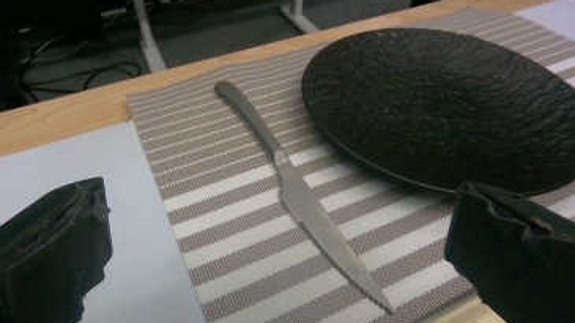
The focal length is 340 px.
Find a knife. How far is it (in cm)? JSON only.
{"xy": [298, 204], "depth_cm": 22.6}
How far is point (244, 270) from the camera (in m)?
0.199
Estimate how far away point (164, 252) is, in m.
0.208
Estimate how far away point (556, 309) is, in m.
0.063
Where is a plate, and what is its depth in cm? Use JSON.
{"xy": [449, 101], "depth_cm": 28.2}
